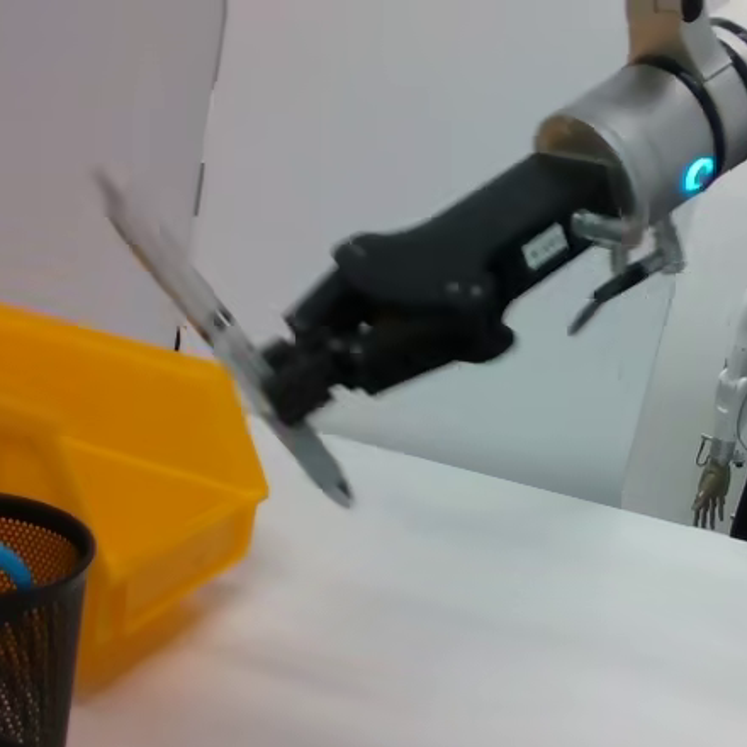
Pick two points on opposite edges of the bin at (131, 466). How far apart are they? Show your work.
Actual size ≈ 17.8 cm
Edges: (35, 312), (197, 613)
Size in pixels = sqrt((197 - 35)^2 + (613 - 312)^2) = 342 px
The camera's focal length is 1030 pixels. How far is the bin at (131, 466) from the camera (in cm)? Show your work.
Distance from the camera = focal length * actual size / size in pixels = 1030 * 17.8 / 342 = 53.6 cm
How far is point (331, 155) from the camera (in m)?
0.826
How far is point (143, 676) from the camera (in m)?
0.461
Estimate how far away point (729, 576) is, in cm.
73.5
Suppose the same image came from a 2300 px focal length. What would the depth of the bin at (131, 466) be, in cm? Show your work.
Distance from the camera = focal length * actual size / size in pixels = 2300 * 17.8 / 342 = 119.7 cm
